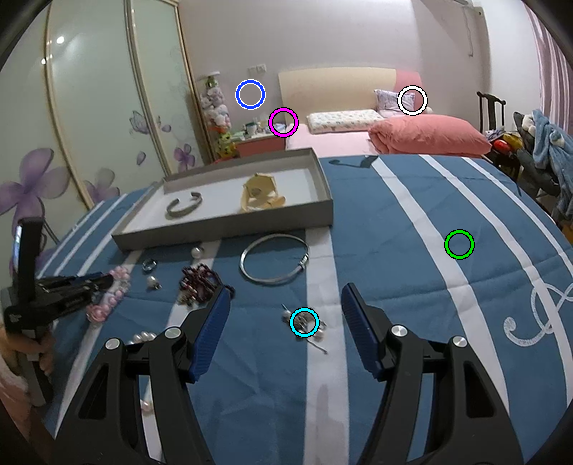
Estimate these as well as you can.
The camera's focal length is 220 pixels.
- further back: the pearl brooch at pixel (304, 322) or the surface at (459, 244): The surface at (459, 244).
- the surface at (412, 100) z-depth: 1.65 metres.
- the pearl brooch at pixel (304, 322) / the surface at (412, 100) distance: 2.39 metres.
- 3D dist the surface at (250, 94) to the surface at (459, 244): 2.25 metres.
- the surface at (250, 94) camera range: 1.88 metres.
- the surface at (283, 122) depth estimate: 2.04 metres.
